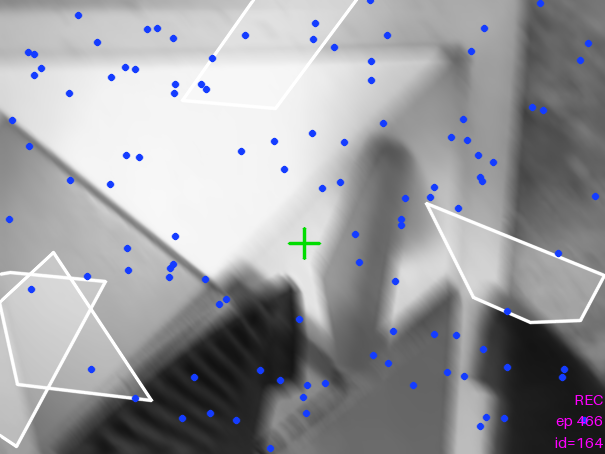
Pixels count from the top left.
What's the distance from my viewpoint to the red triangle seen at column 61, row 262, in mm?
I'd estimate 156 mm.

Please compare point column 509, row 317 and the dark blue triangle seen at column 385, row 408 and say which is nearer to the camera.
Point column 509, row 317 is closer to the camera.

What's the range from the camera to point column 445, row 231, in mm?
About 145 mm from the camera.

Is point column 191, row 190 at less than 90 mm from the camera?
no

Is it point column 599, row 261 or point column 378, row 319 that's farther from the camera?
I'd go with point column 599, row 261.

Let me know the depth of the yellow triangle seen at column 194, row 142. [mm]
About 142 mm.

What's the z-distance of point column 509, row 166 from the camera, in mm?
136 mm, roughly.

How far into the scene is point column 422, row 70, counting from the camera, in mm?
Maybe 131 mm.

